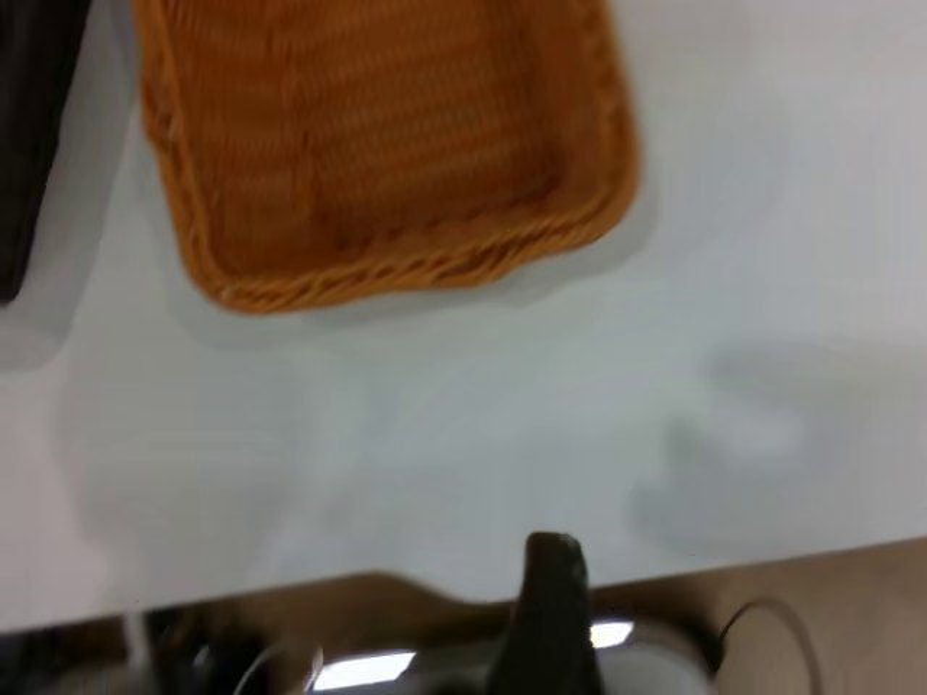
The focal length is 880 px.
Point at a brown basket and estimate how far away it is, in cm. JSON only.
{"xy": [378, 145], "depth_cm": 46.0}
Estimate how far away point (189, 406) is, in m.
0.484
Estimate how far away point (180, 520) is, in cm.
48.3
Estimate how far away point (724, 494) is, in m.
0.416
